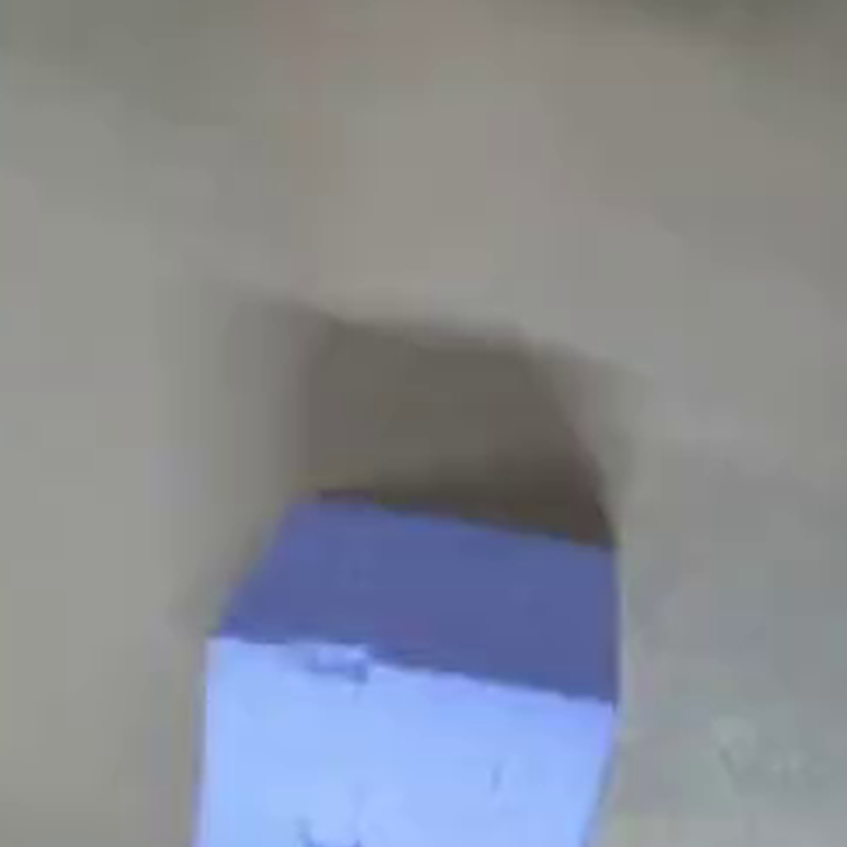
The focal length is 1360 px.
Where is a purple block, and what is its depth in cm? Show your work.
Position in the image: (414, 670)
Opposite edges: (208, 734), (599, 792)
Size in the image = √((599 - 208)² + (792 - 734)²) = 395 px
True size ≈ 5.4 cm
Depth = focal length · true size / size in the image = 1360 · 5.4 / 395 = 18.6 cm
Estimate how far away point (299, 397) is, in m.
0.243
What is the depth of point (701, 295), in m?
0.235
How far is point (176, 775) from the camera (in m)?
0.264
